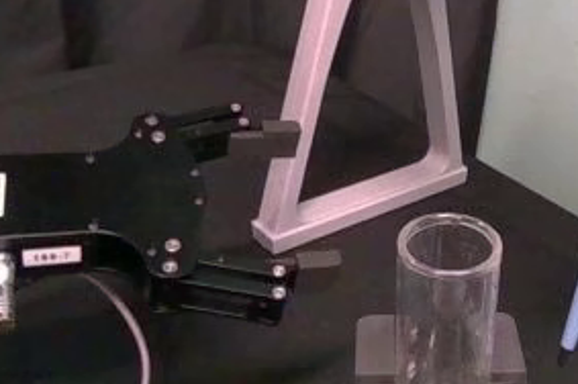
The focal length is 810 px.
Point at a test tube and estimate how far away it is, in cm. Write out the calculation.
Position in the image: (448, 252)
Edges: (396, 356), (490, 362)
Apparent size = sqrt((490 - 396)^2 + (362 - 356)^2) = 94 px
Physical size ≈ 1.6 cm
Depth = focal length * physical size / apparent size = 810 * 1.6 / 94 = 13.8 cm
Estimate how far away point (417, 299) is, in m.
0.135
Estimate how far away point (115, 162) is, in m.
0.340
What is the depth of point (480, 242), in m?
0.139
